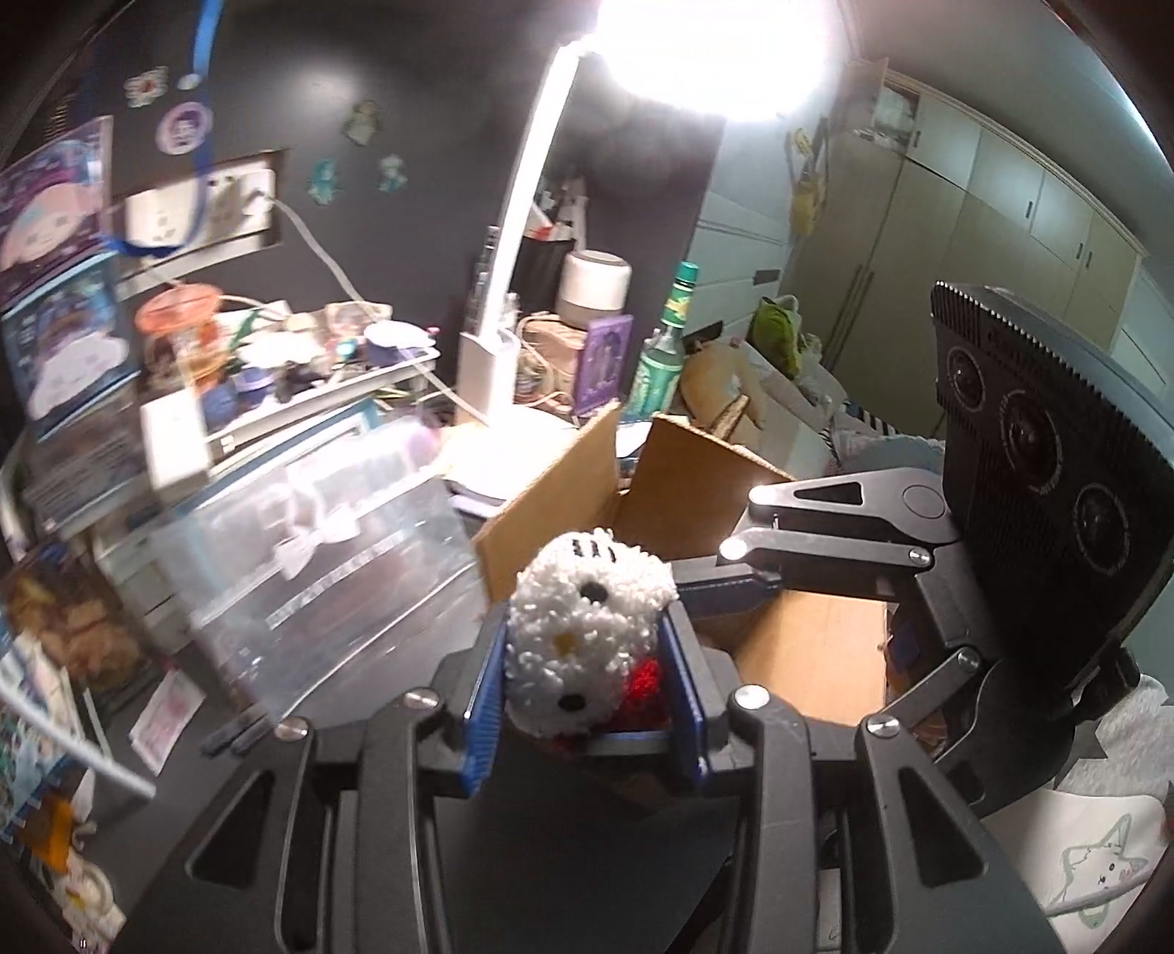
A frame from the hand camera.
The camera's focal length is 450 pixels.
### Measure the width of the small grey-white plush toy from the image. (Unit: mm) Just the number.
34

### What's the camera's distance to the small grey-white plush toy, in mm? Just the number.
104

### When you look at this photo, can you tell me which of the two, the cardboard box or the green-lidded jar, is positioned farther away from the camera that took it?
green-lidded jar

